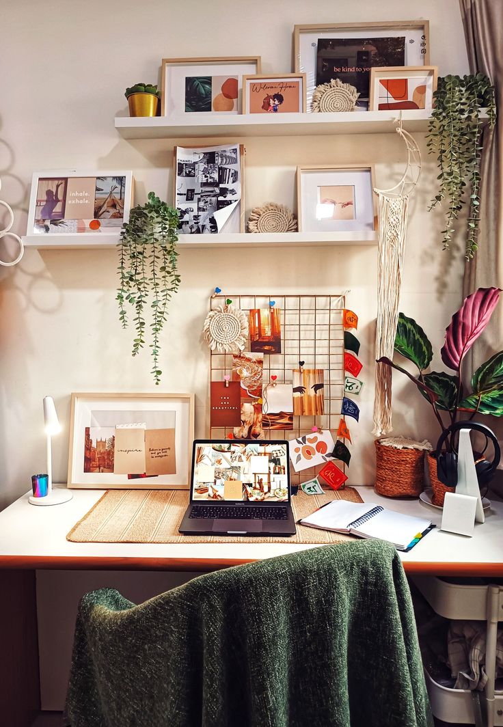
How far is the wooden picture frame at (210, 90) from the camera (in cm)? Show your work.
Opposite edges: (160, 75), (260, 72)
Actual size ≈ 34.7 cm
Size in pixels = sqrt((260 - 160)^2 + (75 - 72)^2) = 100 px
Focal length ≈ 520 px
Depth = focal length * actual size / size in pixels = 520 * 34.7 / 100 = 180.4 cm
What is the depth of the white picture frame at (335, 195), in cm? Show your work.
Opposite edges: (297, 199), (373, 199)
Actual size ≈ 26.3 cm
Size in pixels = 373 - 297 = 76 px
Depth = focal length * actual size / size in pixels = 520 * 26.3 / 76 = 179.9 cm
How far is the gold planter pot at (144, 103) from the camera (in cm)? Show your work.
Opposite edges: (128, 105), (158, 105)
Actual size ≈ 10.1 cm
Size in pixels = 158 - 128 = 30 px
Depth = focal length * actual size / size in pixels = 520 * 10.1 / 30 = 175.1 cm
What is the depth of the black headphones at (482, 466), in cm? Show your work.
Opposite edges: (480, 423), (480, 489)
Actual size ≈ 19.7 cm
Size in pixels = 489 - 423 = 66 px
Depth = focal length * actual size / size in pixels = 520 * 19.7 / 66 = 155.2 cm
